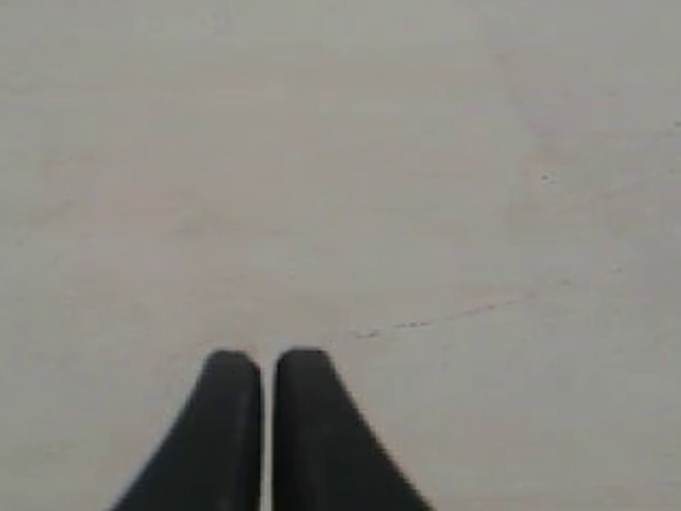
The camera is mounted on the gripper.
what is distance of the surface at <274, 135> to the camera 0.432 metres
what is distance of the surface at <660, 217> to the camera 0.400 metres
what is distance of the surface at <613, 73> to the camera 0.468 metres
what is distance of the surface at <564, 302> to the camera 0.368 metres
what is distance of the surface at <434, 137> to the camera 0.433 metres
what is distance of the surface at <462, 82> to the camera 0.463 metres
